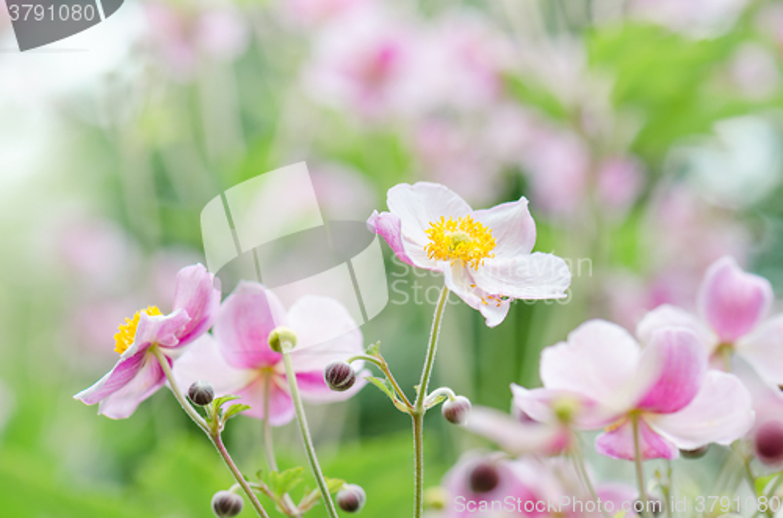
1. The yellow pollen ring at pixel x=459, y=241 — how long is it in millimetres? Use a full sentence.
In real life, the yellow pollen ring at pixel x=459, y=241 is about 18 millimetres long.
